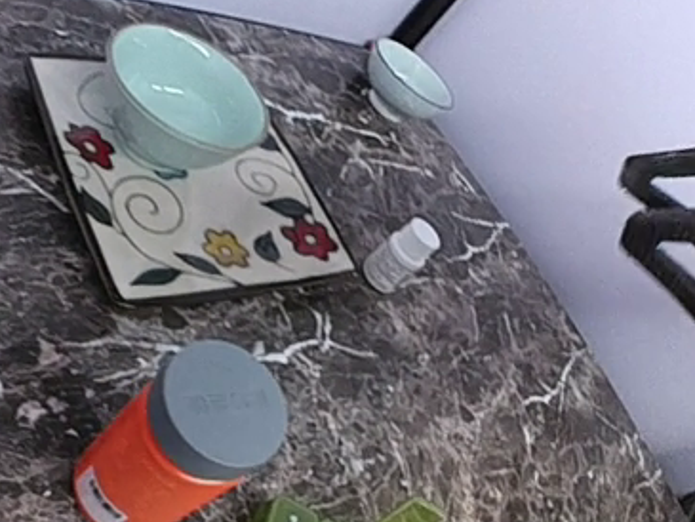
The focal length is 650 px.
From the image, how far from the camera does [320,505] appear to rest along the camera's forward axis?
36.1cm

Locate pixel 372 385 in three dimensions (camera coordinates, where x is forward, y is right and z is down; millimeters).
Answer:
(451, 18, 86)

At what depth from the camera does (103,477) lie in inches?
9.65

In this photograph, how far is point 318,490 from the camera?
36.7cm

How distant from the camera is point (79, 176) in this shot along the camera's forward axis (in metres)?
0.367

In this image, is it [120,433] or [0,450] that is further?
[0,450]

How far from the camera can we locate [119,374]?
327 mm

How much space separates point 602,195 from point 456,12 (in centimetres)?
33.2

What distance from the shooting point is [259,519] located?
31.1cm

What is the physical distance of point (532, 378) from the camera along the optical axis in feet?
1.959

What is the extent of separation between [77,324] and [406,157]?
45.7 centimetres

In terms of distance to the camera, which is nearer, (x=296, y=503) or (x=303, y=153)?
(x=296, y=503)

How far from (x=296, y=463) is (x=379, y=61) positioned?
465 mm

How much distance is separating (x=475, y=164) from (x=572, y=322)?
0.888 feet

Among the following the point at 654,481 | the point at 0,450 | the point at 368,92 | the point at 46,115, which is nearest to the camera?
the point at 0,450

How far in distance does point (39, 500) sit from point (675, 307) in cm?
70.8

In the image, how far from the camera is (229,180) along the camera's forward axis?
471mm

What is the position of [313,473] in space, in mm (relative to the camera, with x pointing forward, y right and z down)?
(372, -18, 125)

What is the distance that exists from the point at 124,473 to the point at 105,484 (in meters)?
0.020

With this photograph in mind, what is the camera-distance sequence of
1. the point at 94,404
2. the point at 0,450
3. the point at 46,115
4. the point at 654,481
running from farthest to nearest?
1. the point at 654,481
2. the point at 46,115
3. the point at 94,404
4. the point at 0,450

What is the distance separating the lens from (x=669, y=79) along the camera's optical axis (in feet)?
2.309

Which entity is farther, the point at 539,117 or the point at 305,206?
the point at 539,117

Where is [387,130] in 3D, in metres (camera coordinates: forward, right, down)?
(0.720, 0.046, -0.144)
